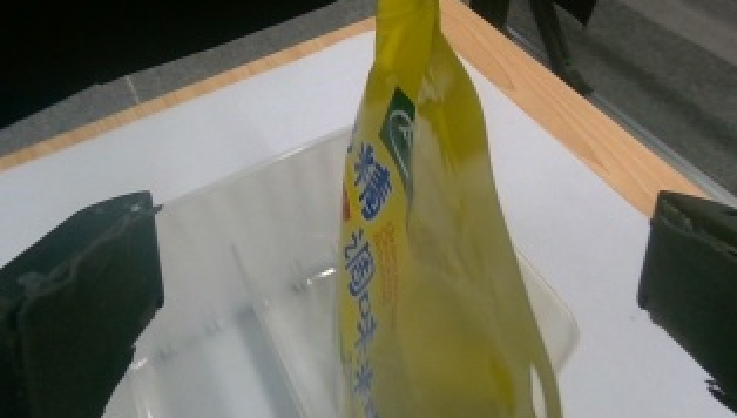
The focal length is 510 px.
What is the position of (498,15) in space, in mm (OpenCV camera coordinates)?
(368, -549, 1424)

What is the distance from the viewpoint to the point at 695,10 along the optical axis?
1.476m

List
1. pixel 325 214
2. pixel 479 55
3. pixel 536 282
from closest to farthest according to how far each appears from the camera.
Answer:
pixel 536 282
pixel 325 214
pixel 479 55

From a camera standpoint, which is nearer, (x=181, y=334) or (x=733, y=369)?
(x=733, y=369)

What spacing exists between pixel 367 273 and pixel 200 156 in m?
0.241

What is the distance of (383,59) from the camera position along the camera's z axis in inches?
5.17

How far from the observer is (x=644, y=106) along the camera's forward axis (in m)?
1.272

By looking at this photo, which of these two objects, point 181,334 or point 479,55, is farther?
point 479,55

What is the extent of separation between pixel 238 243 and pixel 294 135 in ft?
0.454

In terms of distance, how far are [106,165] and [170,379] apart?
0.170 metres

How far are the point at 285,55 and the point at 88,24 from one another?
846mm

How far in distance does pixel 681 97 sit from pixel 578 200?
120.3 cm

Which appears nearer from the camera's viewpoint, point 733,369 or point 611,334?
point 733,369

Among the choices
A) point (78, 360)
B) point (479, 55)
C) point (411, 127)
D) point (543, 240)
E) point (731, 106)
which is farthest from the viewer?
point (731, 106)

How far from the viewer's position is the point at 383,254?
142 millimetres

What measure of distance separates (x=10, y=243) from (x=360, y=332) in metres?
0.278

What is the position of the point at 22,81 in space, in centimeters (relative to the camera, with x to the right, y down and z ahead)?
(-74.8, -27.6, 106.2)

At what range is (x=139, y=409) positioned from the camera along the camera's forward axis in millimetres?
253

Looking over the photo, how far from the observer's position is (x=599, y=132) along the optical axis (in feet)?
1.229

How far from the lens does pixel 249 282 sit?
25.8 cm

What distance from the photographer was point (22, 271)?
0.208 ft

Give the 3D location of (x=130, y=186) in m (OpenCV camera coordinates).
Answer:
(-0.161, -0.015, 0.340)

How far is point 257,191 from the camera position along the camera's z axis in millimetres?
229
